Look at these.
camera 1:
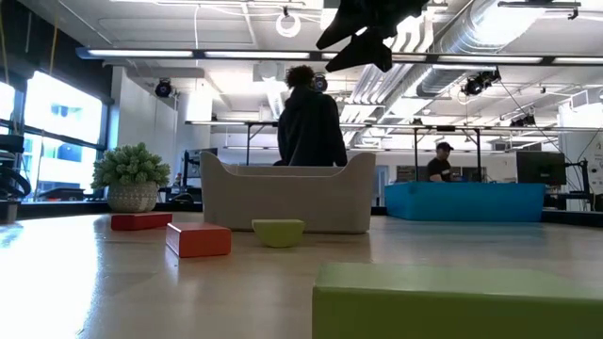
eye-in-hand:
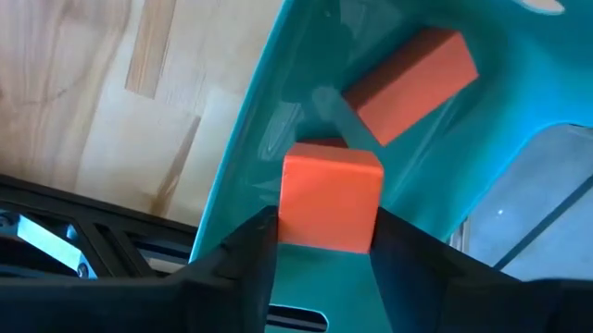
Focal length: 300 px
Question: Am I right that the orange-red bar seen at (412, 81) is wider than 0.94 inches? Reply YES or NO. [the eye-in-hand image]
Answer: YES

